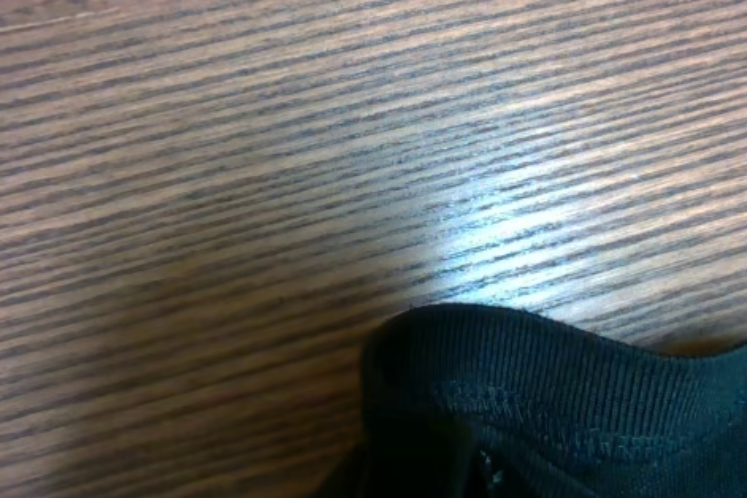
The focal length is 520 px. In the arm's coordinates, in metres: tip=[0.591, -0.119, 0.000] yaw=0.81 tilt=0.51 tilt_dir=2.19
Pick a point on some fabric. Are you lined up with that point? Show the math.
Fabric: at (571, 451)
Going straight down, the gripper lands at: (425, 469)
Offset right in the picture ≈ 0.026 m
Offset up in the picture ≈ 0.003 m
Picture right, in the arm's axes = (cos(yaw), sin(yaw)) = (cos(0.81), sin(0.81)) = (0.689, 0.724)
Picture up, in the arm's axes = (-sin(yaw), cos(yaw)) = (-0.724, 0.689)
Move = offset right * picture right + offset up * picture up = 0.026 * (0.689, 0.724) + 0.003 * (-0.724, 0.689) = (0.016, 0.021) m
New position = tip + move = (0.591, -0.119) + (0.016, 0.021) = (0.607, -0.098) m
Length of the move = sqrt(0.016^2 + 0.021^2) = 0.026 m
Lined up (within 0.02 m)? 0.026 >= 0.02, so no
